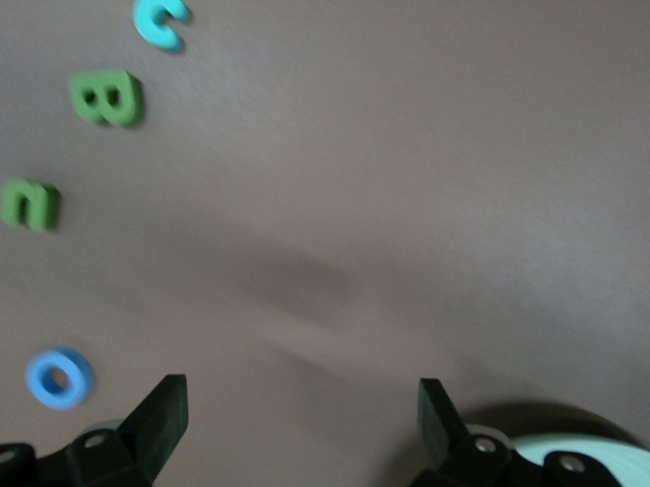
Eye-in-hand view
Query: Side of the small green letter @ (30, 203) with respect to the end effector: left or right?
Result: I'm going with left.
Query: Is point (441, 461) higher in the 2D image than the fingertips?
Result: No.
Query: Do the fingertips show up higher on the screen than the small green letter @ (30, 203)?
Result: No.
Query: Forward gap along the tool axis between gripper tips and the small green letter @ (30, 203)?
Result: 49 mm more.
